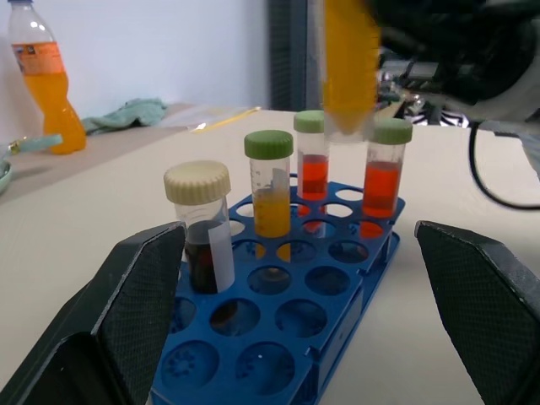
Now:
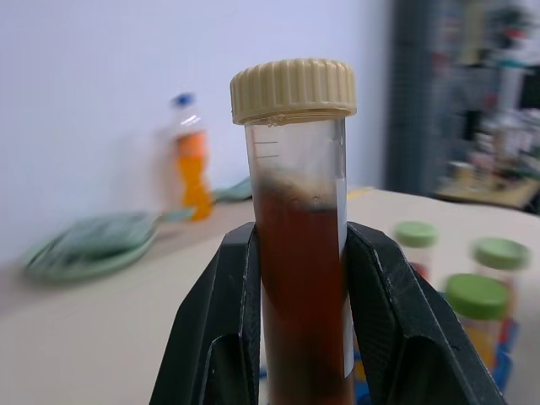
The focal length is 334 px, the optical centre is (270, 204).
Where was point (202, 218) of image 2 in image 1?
[74, 150]
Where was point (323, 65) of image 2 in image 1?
moved
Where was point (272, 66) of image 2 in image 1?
moved
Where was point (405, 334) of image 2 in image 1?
on the gripper
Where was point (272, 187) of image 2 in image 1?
moved
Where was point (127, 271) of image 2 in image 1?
out of view
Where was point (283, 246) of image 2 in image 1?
moved
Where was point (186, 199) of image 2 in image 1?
[49, 128]
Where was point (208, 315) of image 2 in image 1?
on the gripper
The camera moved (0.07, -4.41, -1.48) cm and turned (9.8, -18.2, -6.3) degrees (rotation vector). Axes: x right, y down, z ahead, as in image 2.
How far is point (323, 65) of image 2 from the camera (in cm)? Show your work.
In image 1: it moved, so can't triangulate
Depth ≈ 7.4 cm
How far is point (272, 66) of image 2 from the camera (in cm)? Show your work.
In image 1: it moved, so can't triangulate
Depth ≈ 7.4 cm
